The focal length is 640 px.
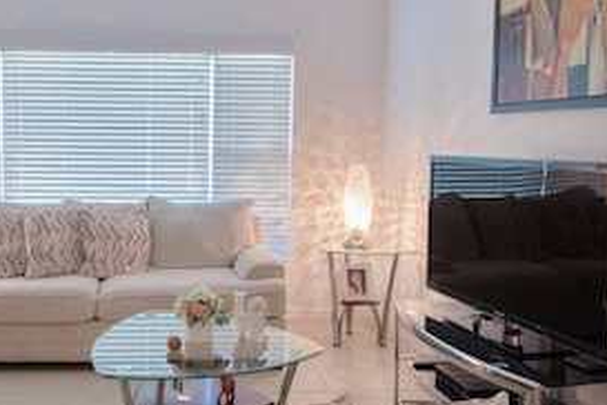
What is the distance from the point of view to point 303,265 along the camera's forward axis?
4861mm

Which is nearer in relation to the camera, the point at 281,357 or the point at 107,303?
the point at 281,357

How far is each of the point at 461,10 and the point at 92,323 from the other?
2689 millimetres

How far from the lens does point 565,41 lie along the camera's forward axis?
2.86 meters

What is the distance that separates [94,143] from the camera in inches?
175

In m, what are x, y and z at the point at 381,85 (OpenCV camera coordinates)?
(0.51, -0.85, 4.85)

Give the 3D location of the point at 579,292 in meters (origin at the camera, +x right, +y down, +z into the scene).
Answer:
(0.86, 0.29, 2.36)

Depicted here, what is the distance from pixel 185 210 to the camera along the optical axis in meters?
4.25

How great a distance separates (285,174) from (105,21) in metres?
1.71

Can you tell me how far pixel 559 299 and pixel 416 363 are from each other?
736 mm

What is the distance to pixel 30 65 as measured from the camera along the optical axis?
4256 mm

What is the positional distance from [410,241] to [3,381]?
2.65 metres

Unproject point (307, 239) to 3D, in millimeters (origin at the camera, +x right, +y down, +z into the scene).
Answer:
(-9, 266, 4858)

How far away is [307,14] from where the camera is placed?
184 inches

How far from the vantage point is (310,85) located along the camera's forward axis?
4.74 m

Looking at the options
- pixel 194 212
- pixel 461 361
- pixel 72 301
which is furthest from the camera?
pixel 194 212

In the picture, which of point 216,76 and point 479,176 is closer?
point 479,176

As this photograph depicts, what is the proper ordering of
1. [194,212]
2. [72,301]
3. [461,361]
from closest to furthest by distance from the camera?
[461,361] < [72,301] < [194,212]

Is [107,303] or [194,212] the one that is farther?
[194,212]

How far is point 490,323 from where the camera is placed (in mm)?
2897

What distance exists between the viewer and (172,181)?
461 cm

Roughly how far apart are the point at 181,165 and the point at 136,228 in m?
0.76

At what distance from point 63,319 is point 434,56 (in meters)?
2.68
